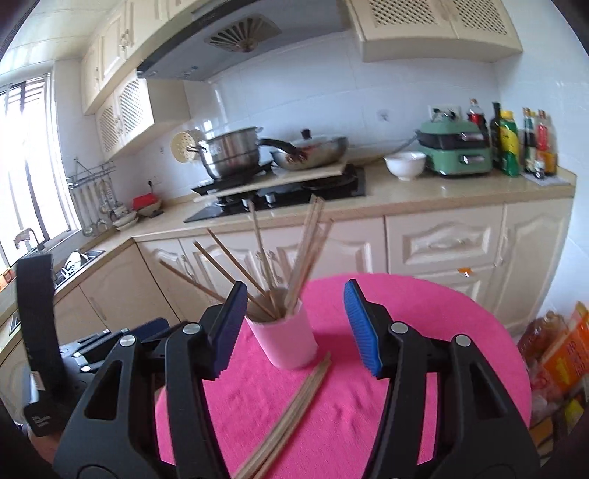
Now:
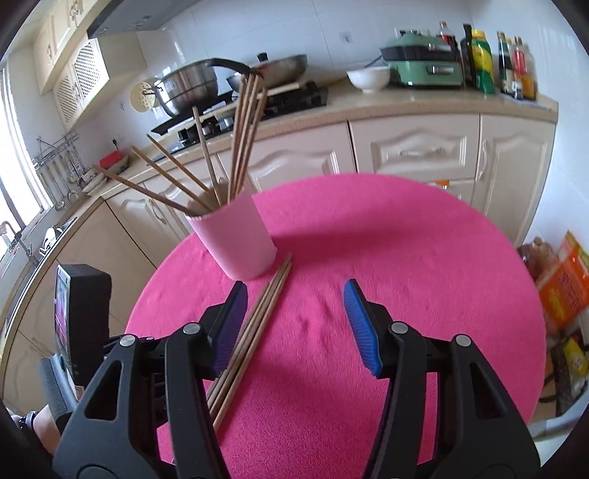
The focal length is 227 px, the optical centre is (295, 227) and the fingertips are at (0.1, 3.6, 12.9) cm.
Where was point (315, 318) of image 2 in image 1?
[348, 407]
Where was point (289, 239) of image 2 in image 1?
[329, 337]
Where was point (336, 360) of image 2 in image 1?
[361, 438]
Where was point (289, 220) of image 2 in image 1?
[330, 318]
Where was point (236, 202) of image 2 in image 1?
[295, 316]
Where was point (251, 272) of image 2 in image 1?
[294, 363]
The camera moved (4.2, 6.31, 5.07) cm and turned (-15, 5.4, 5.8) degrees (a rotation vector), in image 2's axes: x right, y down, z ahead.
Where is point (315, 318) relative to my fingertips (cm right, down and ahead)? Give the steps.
Match in image 1: (348, 407)
Lens distortion: too large to triangulate
Depth ≈ 21.4 cm
Right of the camera ≈ 2.0 cm
Down from the camera ≈ 9.1 cm
From the fingertips = (right, down, depth) - fingertips = (2.0, 9.1, 21.4) - (0.1, 3.6, 12.9) = (1.9, 5.5, 8.5) cm
Would closing now pinch that exact spot? no
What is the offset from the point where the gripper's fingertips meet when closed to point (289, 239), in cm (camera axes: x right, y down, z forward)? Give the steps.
Match in image 1: (329, 337)
Lens distortion: too large to triangulate
Depth ≈ 31.8 cm
Right of the camera = (x - centre x) * depth / focal length = (289 - 295) * 31.8 / 227 = -0.8 cm
Down from the camera = (y - centre y) * depth / focal length = (239 - 227) * 31.8 / 227 = 1.7 cm
From the fingertips = (right, down, depth) - fingertips = (-0.8, 1.7, 31.8) - (0.1, 3.6, 12.9) = (-0.9, -1.9, 18.9) cm
Would closing now pinch that exact spot? no
